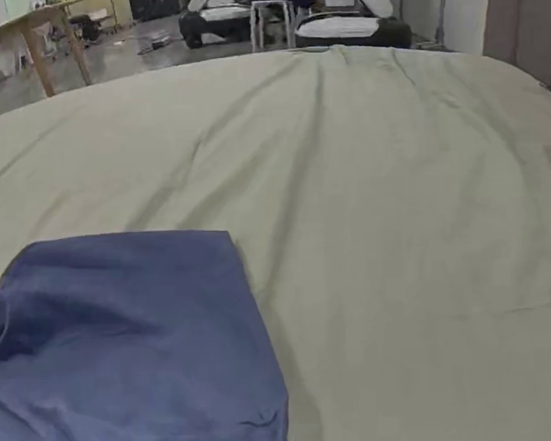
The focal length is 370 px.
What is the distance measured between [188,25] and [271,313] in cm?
363.9

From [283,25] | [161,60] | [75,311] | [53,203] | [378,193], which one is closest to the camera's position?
[75,311]

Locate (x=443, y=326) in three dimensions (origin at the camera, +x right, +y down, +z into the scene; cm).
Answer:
(10.1, 6.0, 19.9)

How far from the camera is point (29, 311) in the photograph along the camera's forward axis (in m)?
0.211

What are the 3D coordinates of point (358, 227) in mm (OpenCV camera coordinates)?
(63, 5, 275)

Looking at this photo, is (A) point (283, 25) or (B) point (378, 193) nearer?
(B) point (378, 193)

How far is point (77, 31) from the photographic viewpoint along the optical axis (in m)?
5.206

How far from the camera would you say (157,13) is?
6.573 meters

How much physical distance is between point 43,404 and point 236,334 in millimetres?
123

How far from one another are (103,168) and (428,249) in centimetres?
35.8

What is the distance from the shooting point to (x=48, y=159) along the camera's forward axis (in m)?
0.473

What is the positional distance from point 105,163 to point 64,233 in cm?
13.4

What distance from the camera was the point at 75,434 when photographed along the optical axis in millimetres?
153

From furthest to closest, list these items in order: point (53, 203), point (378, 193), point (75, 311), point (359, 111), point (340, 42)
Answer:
point (340, 42)
point (359, 111)
point (53, 203)
point (378, 193)
point (75, 311)

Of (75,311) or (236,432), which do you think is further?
(75,311)

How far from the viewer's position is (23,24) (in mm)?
1307

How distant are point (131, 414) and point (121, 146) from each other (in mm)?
374

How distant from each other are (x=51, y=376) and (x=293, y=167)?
270 mm

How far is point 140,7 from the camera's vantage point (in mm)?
6368

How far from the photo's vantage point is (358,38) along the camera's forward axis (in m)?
2.016

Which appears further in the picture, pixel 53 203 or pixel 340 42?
pixel 340 42

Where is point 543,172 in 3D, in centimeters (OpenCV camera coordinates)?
(29.0, -6.7, 33.9)

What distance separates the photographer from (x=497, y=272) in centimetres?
23.1
